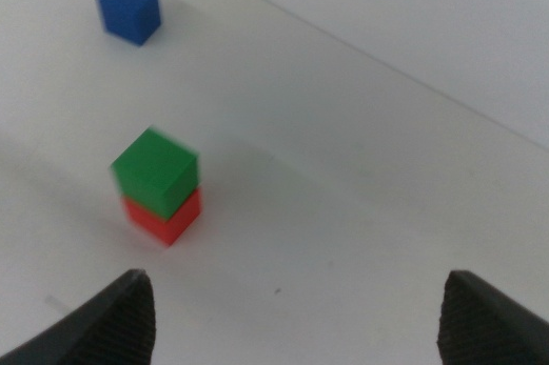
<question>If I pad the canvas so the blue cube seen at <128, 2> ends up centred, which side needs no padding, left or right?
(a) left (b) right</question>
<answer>(b)</answer>
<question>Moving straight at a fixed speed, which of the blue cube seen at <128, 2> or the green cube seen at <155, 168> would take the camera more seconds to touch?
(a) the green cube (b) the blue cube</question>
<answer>(b)</answer>
